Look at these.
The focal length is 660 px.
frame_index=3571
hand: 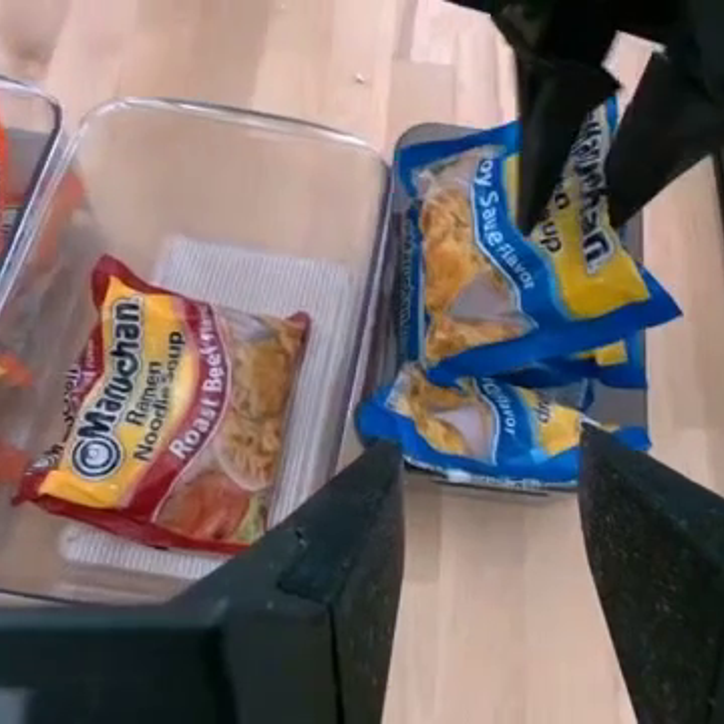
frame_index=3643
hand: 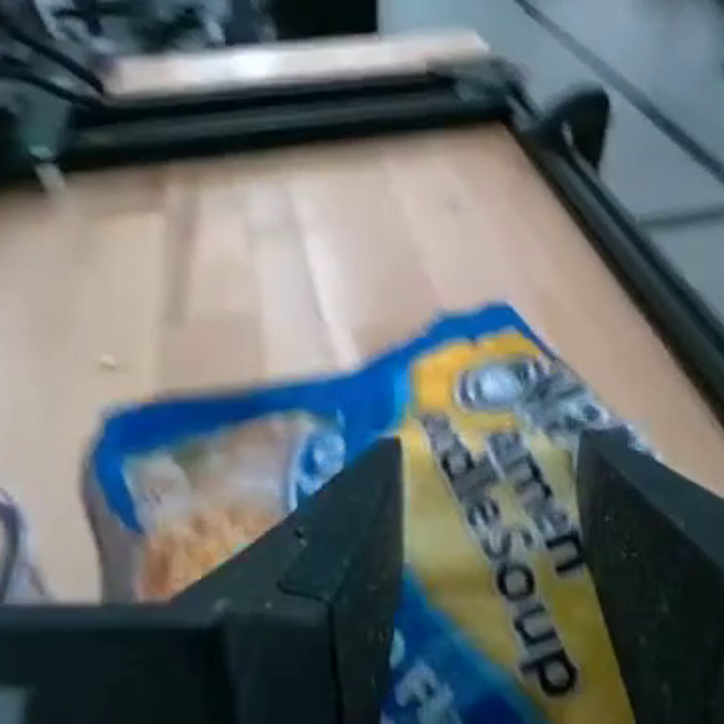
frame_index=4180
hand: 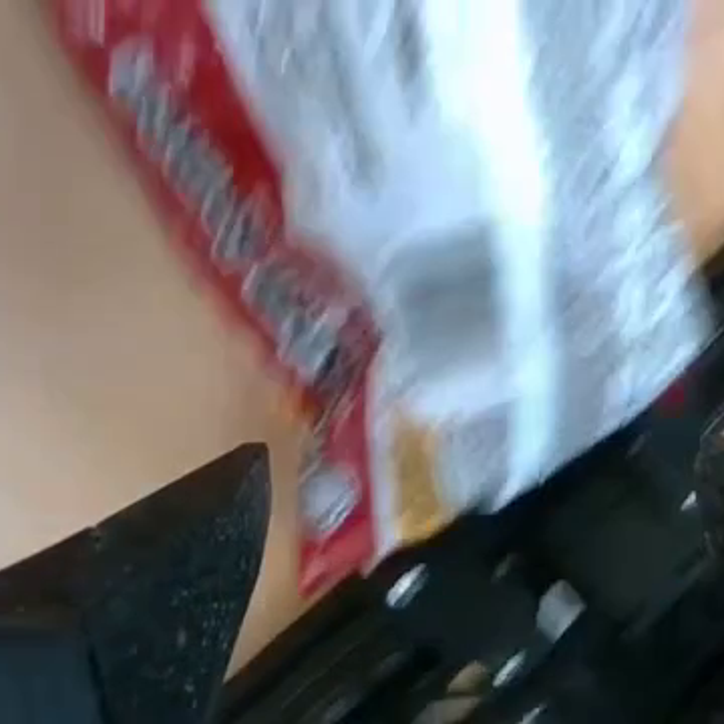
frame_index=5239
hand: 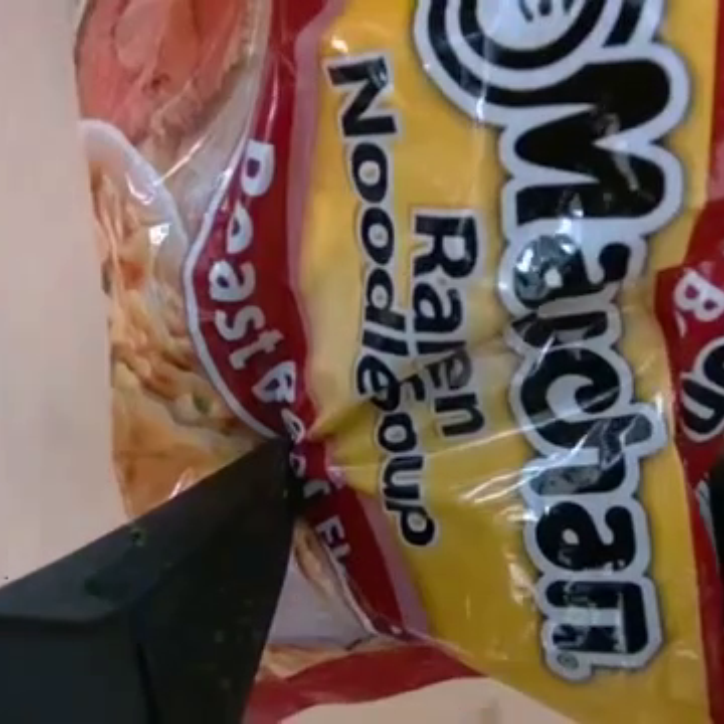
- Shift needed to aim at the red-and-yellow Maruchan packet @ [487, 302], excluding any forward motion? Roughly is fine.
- left by 0 centimetres, up by 4 centimetres
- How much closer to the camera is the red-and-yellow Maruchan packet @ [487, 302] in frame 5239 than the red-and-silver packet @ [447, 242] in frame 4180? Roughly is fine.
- 4 centimetres
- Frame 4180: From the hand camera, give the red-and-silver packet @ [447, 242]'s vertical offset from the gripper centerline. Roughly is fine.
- up by 3 centimetres
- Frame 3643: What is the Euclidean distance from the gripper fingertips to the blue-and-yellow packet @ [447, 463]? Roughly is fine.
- 3 centimetres
